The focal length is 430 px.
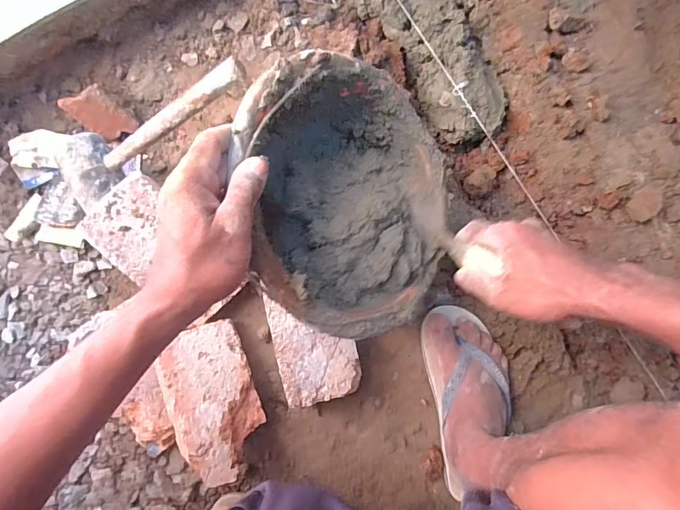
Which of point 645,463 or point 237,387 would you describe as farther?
point 237,387

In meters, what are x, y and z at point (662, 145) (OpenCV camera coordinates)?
(0.505, -0.171, 0.670)

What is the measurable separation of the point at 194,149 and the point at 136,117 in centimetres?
40.0

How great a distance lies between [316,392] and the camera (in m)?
0.543

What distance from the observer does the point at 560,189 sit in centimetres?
66.6

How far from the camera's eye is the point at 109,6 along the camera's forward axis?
0.549 metres

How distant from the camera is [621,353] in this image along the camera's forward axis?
654 millimetres

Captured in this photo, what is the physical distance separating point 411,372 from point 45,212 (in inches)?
21.94

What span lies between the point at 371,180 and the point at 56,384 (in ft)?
1.046

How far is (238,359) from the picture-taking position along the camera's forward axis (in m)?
0.549

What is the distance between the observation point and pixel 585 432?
1.002ft

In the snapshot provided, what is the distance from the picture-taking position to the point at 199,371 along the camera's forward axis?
523 millimetres

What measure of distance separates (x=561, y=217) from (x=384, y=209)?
0.407 meters

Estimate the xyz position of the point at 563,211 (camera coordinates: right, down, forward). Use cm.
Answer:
(35.2, -6.8, 67.6)

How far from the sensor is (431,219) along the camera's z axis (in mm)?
457

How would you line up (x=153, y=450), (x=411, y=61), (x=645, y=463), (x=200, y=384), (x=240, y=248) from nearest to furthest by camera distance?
(x=645, y=463) < (x=240, y=248) < (x=200, y=384) < (x=153, y=450) < (x=411, y=61)

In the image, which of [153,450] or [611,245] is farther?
[611,245]

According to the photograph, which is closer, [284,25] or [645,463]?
[645,463]

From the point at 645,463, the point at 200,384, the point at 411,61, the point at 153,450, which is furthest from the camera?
the point at 411,61

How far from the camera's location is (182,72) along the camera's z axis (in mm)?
619

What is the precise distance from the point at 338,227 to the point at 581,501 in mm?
268

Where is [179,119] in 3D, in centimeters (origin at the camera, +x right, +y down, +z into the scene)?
(-19.2, -16.2, 51.3)

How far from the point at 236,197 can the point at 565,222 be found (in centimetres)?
57.9
